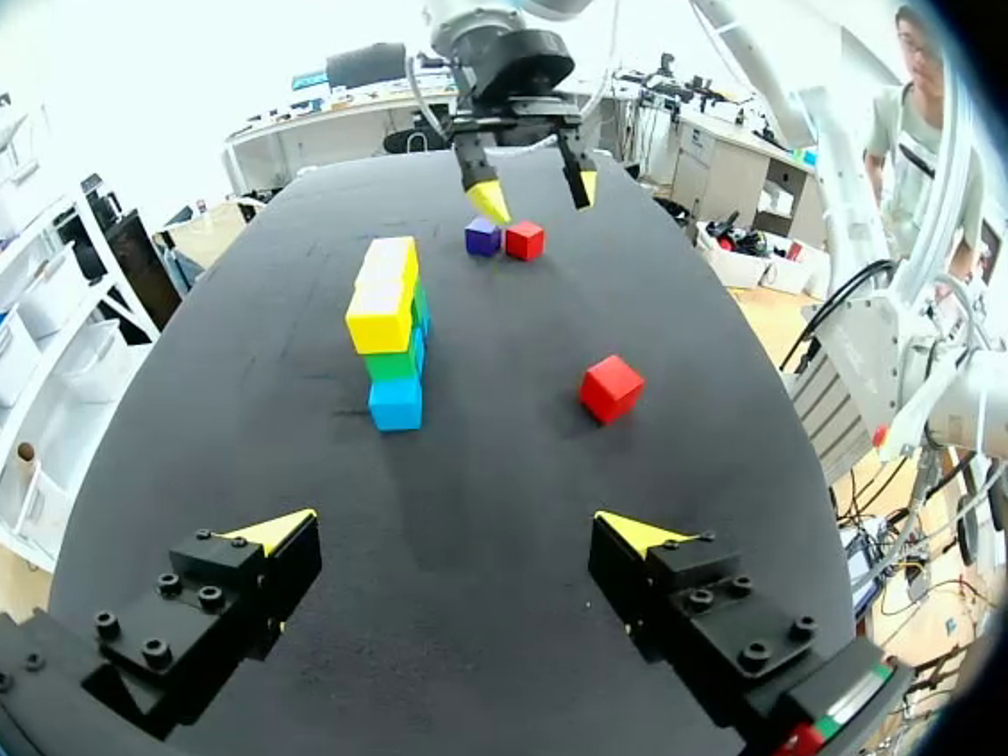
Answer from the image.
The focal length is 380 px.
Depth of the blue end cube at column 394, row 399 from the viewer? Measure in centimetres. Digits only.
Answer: 23.7
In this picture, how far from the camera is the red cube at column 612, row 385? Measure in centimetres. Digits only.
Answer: 23.3
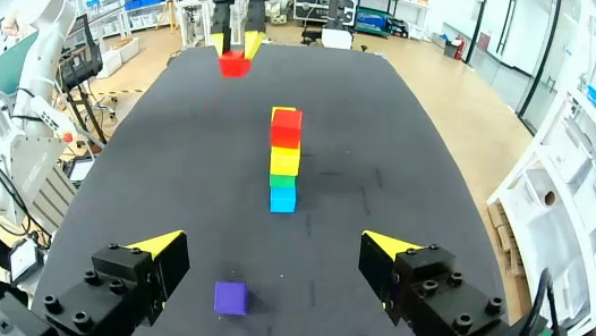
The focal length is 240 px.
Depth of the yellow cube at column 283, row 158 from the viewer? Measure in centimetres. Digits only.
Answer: 25.8
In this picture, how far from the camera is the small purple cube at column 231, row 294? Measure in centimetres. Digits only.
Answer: 19.8
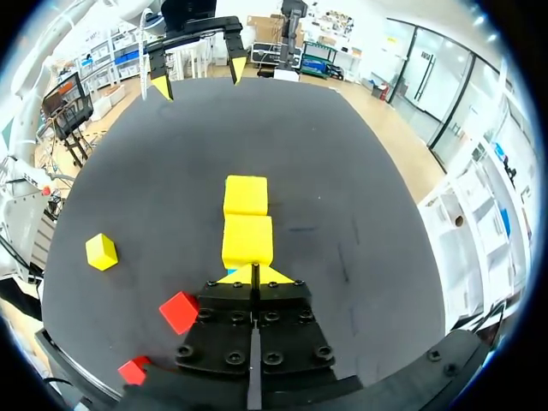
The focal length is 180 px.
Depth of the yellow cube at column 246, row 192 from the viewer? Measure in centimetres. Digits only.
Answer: 12.7
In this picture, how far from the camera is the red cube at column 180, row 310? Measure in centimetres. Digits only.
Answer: 12.3
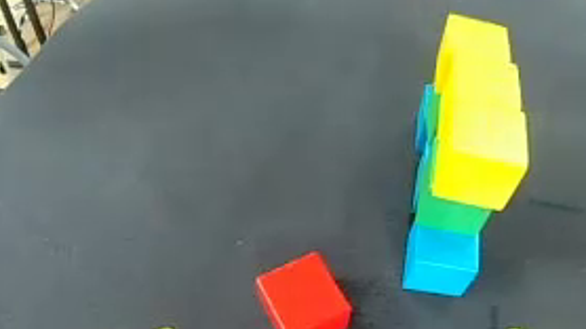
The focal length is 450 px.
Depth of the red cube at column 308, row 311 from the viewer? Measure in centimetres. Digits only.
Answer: 17.4
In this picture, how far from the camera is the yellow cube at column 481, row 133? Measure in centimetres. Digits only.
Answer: 15.9
